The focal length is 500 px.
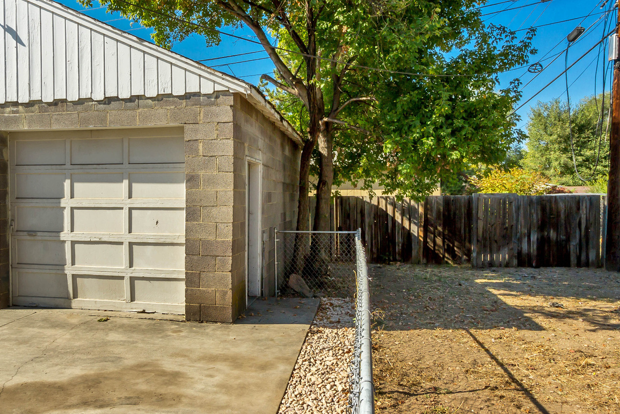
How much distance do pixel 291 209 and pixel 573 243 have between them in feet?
24.7

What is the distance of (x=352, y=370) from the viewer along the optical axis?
471 cm

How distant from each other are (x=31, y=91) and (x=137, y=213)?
7.56 feet

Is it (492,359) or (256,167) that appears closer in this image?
(492,359)

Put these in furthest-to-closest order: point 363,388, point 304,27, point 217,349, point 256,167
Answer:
point 304,27, point 256,167, point 217,349, point 363,388

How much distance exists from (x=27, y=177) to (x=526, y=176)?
21421 mm

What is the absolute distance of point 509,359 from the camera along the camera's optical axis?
633cm

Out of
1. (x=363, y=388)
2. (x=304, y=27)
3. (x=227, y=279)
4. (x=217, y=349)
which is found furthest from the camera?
(x=304, y=27)

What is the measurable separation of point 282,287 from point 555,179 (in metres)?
36.1

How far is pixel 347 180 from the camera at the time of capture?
13950 mm

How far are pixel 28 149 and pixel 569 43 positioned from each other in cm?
1296

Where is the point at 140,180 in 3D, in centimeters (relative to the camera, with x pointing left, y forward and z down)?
(242, 687, -38)

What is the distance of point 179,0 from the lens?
11208 mm

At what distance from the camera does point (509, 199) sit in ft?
46.8

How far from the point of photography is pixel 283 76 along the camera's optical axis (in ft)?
39.4

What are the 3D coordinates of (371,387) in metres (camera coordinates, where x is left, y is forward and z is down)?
(-0.24, 2.17, 0.75)

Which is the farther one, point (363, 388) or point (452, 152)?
point (452, 152)

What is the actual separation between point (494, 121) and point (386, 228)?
653 cm

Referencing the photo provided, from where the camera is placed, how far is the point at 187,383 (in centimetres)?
454

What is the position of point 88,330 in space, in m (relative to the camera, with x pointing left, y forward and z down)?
(2.80, 6.02, 1.57)

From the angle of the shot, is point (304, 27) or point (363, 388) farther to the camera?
point (304, 27)

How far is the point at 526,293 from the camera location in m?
10.8

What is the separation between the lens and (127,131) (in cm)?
684
